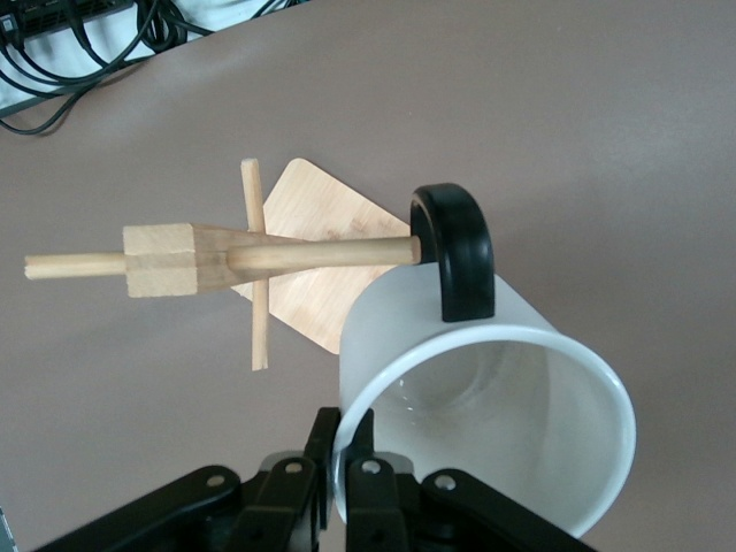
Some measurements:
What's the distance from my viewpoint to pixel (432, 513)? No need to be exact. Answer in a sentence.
Along the camera's viewing axis, pixel (432, 513) is 11 cm out.

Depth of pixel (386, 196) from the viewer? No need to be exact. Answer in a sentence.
Pixel (386, 196) sits 48 cm from the camera.

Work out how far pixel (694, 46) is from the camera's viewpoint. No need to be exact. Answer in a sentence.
The range from the camera to pixel (694, 46) is 46 cm.

